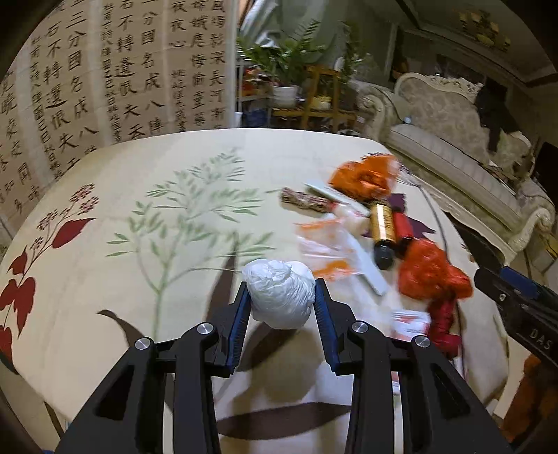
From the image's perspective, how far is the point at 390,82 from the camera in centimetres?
310.5

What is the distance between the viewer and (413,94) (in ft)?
4.71

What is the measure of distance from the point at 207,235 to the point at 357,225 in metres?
0.14

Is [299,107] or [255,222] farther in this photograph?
[299,107]

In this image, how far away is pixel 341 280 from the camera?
0.578 ft

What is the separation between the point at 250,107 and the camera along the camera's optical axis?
4.029 feet

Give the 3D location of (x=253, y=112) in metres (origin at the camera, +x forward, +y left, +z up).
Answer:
(1.262, 0.187, 0.820)

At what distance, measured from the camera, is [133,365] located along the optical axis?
0.161ft

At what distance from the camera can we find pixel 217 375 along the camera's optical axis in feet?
0.20

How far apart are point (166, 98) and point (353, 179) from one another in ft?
2.81

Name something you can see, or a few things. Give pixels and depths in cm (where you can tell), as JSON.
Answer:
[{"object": "orange bag", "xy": [363, 176], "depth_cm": 23.7}, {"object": "sachet", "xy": [408, 325], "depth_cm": 13.2}, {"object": "floral tablecloth", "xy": [157, 210], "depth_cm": 22.0}, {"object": "red plastic bag", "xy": [431, 276], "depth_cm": 13.6}, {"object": "crumpled white paper wad", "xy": [279, 293], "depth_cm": 10.0}, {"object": "calligraphy screen", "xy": [105, 70]}]

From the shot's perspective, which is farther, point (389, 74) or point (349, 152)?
point (389, 74)

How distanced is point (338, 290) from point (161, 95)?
37.03 inches

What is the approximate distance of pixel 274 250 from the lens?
0.19m

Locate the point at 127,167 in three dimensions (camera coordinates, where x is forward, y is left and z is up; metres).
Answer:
(0.296, 0.275, 0.120)

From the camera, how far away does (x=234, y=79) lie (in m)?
0.82

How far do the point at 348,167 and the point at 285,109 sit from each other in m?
1.02

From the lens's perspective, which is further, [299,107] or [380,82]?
[380,82]
